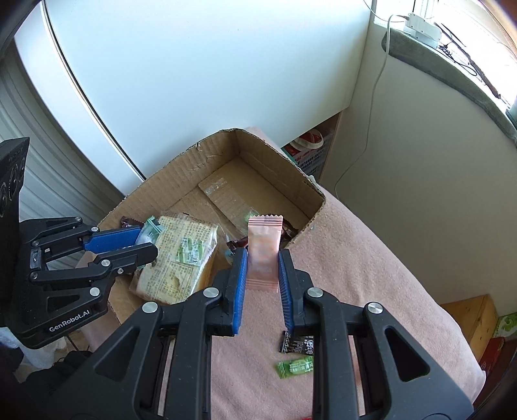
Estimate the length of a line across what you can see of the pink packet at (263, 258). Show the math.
Actual size: about 4.7 cm
Edges: (262, 290), (265, 215)
Size in the image = sqrt((265 - 262)^2 + (290 - 215)^2) = 75 px
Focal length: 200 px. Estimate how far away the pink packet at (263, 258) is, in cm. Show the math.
Depth = focal length * actual size / size in the image = 200 * 4.7 / 75 = 12.5 cm
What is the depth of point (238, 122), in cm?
33.0
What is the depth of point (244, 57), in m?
0.233
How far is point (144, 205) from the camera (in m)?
0.234
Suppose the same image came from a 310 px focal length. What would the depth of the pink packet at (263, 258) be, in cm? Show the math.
Depth = focal length * actual size / size in the image = 310 * 4.7 / 75 = 19.4 cm
